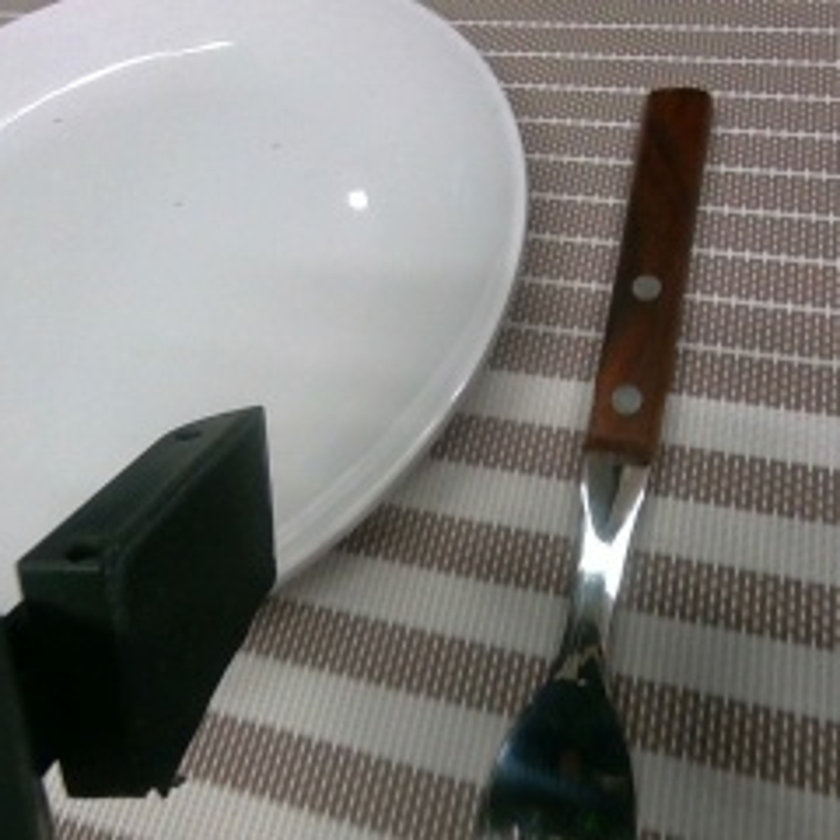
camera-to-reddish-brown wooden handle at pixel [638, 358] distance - 15 centimeters
